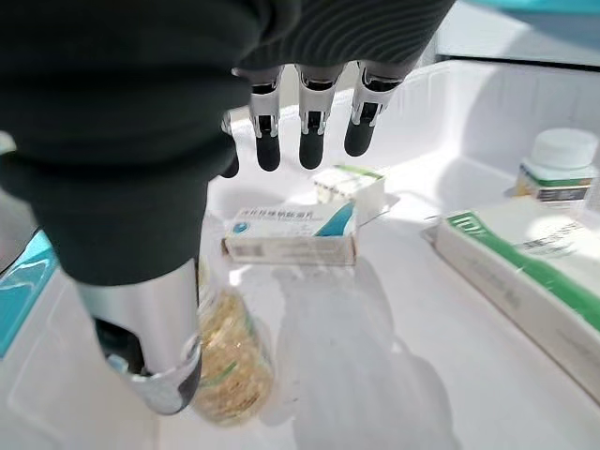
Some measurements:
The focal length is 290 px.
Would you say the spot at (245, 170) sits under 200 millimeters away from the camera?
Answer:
no
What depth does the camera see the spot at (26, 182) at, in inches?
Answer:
1.8
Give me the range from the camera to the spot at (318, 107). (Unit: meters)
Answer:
0.131
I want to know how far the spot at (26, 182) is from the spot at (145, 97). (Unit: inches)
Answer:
0.9
